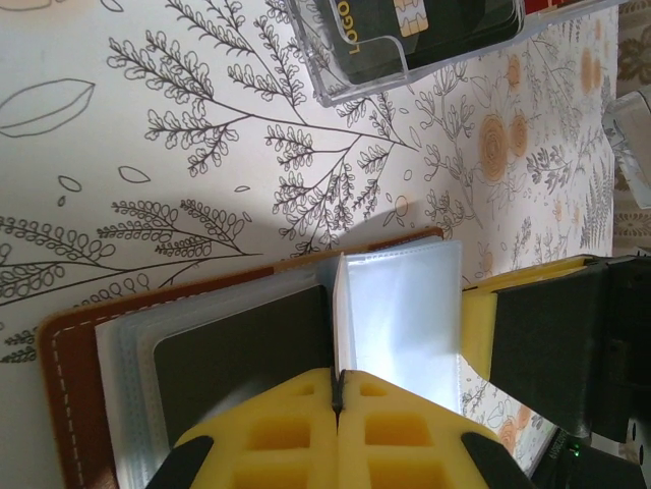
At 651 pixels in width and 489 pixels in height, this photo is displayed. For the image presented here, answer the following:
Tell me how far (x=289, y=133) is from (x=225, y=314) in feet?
0.193

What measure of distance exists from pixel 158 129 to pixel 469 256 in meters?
0.172

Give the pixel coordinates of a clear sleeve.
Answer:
(402, 316)

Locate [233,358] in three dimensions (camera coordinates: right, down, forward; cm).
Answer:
(-2.4, 2.8, 9.9)

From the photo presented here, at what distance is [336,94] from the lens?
13.4cm

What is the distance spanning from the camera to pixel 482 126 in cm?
21.7

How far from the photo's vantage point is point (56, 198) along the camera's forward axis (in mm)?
81

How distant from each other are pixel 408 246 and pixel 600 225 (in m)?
0.395

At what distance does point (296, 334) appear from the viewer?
114 mm

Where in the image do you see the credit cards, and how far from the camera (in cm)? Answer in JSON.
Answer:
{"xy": [381, 25], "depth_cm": 11.8}

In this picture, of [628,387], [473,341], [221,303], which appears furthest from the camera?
[473,341]

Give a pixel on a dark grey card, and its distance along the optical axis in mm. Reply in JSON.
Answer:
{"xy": [243, 341], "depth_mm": 101}

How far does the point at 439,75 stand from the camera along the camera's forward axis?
0.598 feet

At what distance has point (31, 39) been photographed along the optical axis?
77mm

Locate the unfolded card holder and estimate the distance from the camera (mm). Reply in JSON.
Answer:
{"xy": [63, 372], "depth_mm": 82}

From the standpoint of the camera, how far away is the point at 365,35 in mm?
123

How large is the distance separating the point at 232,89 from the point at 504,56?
0.191m

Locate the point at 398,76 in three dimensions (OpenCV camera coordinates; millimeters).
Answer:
(22, -53, 124)

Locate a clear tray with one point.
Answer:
(351, 88)

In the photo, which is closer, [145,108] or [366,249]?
[145,108]

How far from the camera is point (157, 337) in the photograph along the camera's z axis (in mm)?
86

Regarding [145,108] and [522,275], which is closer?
[145,108]
